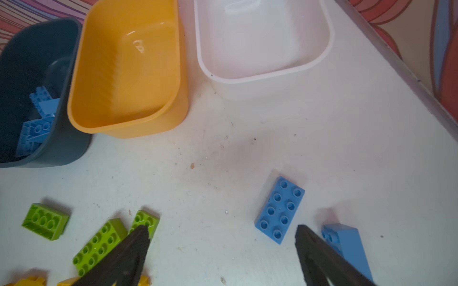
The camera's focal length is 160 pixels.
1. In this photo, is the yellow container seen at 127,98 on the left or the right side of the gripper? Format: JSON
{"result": "left"}
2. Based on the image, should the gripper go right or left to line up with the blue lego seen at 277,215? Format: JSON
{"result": "right"}
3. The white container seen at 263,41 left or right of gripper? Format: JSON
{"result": "right"}
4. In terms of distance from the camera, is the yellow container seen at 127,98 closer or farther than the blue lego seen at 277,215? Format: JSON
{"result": "farther"}
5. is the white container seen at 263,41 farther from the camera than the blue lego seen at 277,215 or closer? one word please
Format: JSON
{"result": "farther"}
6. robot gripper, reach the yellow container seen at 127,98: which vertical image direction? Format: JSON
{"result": "up"}
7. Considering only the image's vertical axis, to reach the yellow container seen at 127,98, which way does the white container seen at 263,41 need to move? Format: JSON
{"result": "down"}
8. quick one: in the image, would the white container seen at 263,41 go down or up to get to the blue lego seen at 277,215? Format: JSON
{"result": "down"}
